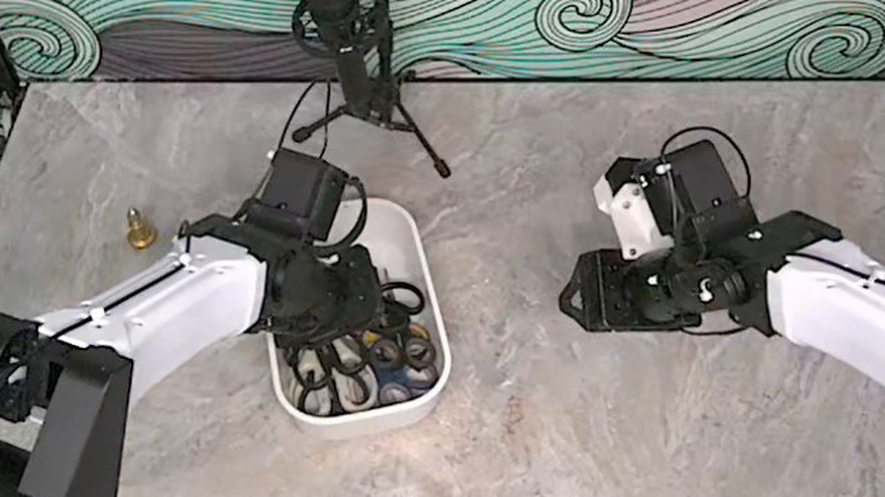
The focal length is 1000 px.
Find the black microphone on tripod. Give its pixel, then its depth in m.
(347, 8), 0.982 m
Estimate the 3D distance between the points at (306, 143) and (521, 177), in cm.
25.7
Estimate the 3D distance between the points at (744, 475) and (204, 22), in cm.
79.7
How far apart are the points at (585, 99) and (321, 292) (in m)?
0.54
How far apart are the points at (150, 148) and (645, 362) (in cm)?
61.8
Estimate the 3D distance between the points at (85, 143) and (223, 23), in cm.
22.0
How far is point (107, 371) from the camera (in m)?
0.50
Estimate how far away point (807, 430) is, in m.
0.95
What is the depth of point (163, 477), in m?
0.92
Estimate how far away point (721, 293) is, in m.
0.67
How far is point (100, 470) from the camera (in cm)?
50.0
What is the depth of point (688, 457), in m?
0.93
